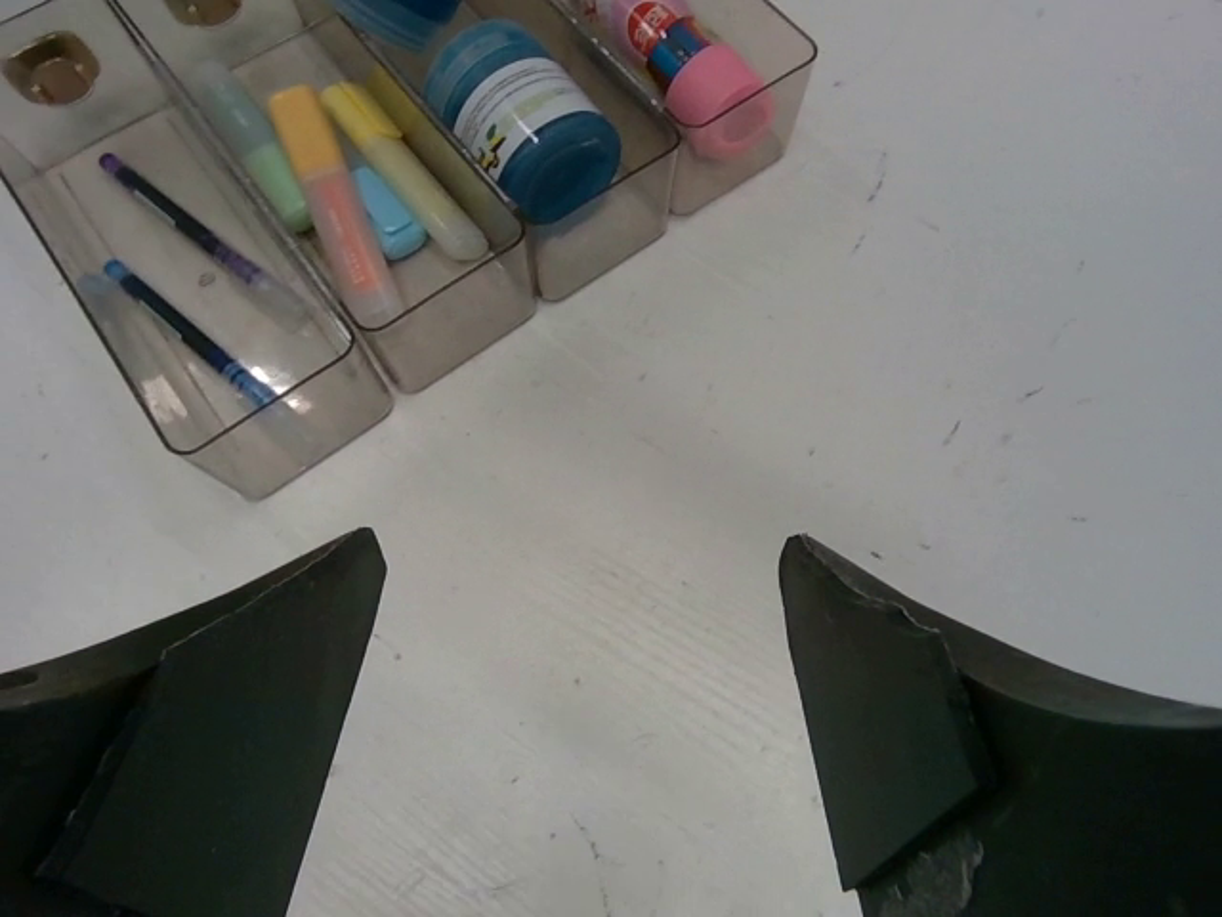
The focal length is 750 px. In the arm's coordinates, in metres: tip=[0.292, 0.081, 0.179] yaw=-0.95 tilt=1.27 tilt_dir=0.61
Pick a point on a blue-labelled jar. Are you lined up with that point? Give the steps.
Blue-labelled jar: at (499, 90)
Going straight down, the gripper lands at: (587, 662)
Offset right in the image ~ -0.040 m
Offset up in the image ~ 0.223 m
Image right, in the arm's axes = (cos(yaw), sin(yaw)) = (cos(-0.95), sin(-0.95)) = (0.582, -0.813)
Image up, in the arm's axes = (-sin(yaw), cos(yaw)) = (0.813, 0.582)
Move = offset right * image right + offset up * image up = -0.040 * (0.582, -0.813) + 0.223 * (0.813, 0.582) = (0.158, 0.162) m
Goal = tip + move = (0.292, 0.081) + (0.158, 0.162) = (0.450, 0.243) m
Length of the move = sqrt(0.158**2 + 0.162**2) = 0.226 m
Lined up (within 0.02 m)? 0.226 >= 0.02, so no
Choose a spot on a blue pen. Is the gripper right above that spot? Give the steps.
Blue pen: at (201, 344)
Going straight down, the gripper lands at: (587, 662)
Offset right in the image ~ -0.177 m
Offset up in the image ~ 0.136 m
Image right, in the arm's axes = (cos(yaw), sin(yaw)) = (cos(-0.95), sin(-0.95)) = (0.582, -0.813)
Image up, in the arm's axes = (-sin(yaw), cos(yaw)) = (0.813, 0.582)
Move = offset right * image right + offset up * image up = -0.177 * (0.582, -0.813) + 0.136 * (0.813, 0.582) = (0.008, 0.223) m
Goal = tip + move = (0.292, 0.081) + (0.008, 0.223) = (0.300, 0.304) m
Length of the move = sqrt(0.008**2 + 0.223**2) = 0.223 m
Lined up (within 0.02 m)? 0.223 >= 0.02, so no
